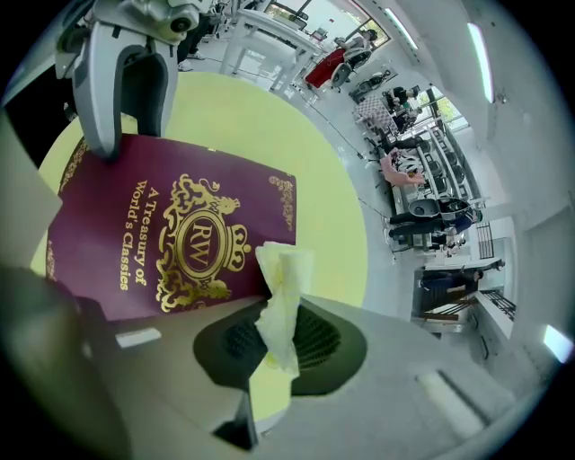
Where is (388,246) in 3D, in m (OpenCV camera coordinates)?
(1.811, 0.357, 2.025)

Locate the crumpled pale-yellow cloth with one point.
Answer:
(283, 296)

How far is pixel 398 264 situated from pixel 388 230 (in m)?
0.869

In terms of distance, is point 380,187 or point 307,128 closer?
point 307,128

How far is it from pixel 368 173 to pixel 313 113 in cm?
137.8

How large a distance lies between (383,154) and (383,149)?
128 mm

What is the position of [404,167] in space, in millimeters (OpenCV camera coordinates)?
(2013, -994, 1731)

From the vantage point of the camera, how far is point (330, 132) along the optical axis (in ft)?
5.538

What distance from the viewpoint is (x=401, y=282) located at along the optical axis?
225.6 centimetres

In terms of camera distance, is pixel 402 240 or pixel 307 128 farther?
pixel 402 240

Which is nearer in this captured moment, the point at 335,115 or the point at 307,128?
the point at 307,128

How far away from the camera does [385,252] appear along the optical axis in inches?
75.56

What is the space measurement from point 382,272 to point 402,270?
1.201 meters

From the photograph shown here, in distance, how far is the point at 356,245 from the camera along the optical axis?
25.2 cm

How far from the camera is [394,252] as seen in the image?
2.101m

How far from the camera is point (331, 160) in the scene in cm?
25.5

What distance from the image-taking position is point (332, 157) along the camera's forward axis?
0.853 ft

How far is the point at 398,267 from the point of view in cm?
220.5
